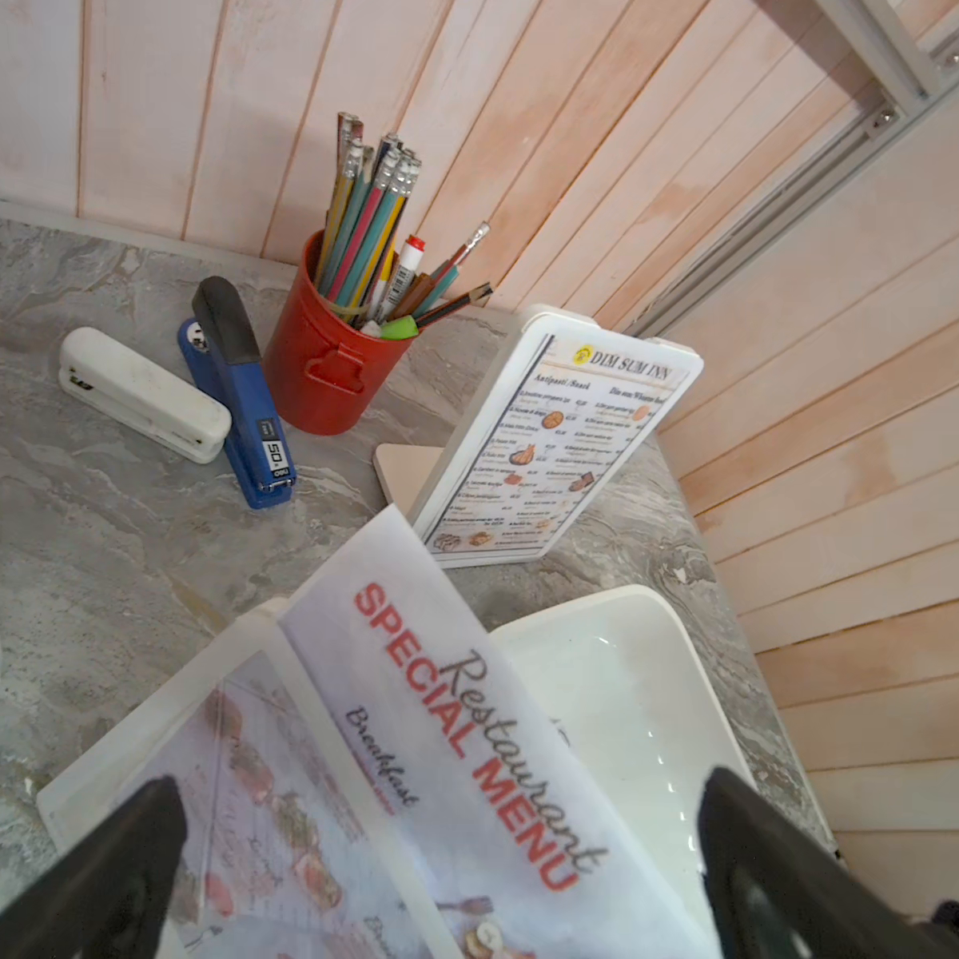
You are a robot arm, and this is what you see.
In the camera image, which side of the blue stapler, right or left, is the one farther from the gripper? -> left
If the blue stapler were shoved to the left across the picture, would it head toward the edge or the middle? -> the edge
